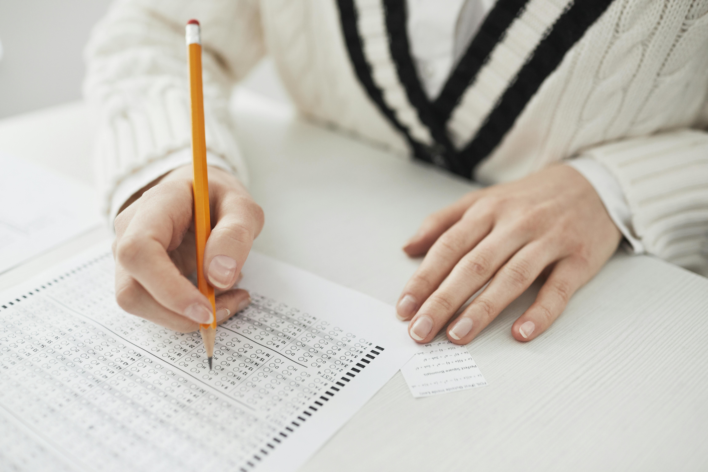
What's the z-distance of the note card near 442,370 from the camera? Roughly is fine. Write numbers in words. twenty-eight centimetres
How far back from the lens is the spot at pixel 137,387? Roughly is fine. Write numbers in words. twenty-seven centimetres
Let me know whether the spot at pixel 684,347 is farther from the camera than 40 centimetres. no
